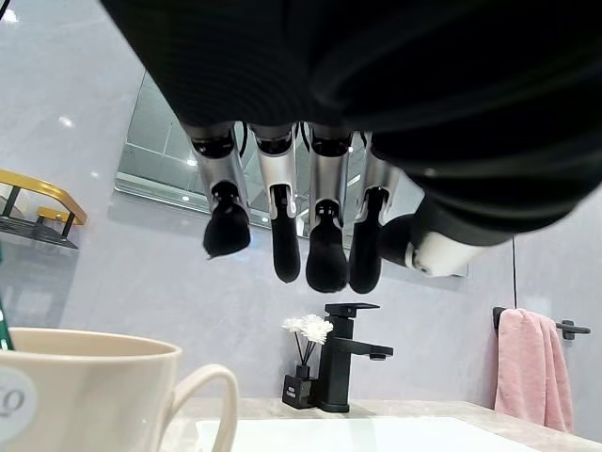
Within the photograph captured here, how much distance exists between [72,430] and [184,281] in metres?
0.43

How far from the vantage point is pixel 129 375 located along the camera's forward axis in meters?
0.12

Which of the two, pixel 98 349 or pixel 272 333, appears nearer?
pixel 98 349

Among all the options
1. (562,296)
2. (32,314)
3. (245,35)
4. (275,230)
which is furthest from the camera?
(562,296)

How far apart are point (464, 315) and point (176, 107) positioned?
2.963 ft

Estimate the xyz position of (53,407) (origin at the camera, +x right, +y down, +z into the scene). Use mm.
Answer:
(-81, 53, 94)

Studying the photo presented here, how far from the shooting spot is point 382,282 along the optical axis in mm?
720

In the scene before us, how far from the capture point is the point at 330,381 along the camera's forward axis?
1.742 ft

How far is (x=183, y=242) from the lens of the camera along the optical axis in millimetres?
516

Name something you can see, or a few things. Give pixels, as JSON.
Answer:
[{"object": "cup", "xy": [85, 391]}]

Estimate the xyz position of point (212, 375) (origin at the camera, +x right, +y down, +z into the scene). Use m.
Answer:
(-0.056, 0.079, 0.176)

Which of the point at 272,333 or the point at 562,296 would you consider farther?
the point at 562,296

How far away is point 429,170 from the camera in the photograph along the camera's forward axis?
2.58 inches

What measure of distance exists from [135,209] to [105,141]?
12.0 centimetres

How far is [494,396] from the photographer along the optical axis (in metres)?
0.82

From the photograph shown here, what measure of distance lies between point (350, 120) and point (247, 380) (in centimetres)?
55.6

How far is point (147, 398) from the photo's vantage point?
0.399 feet

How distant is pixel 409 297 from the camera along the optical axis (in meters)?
0.75
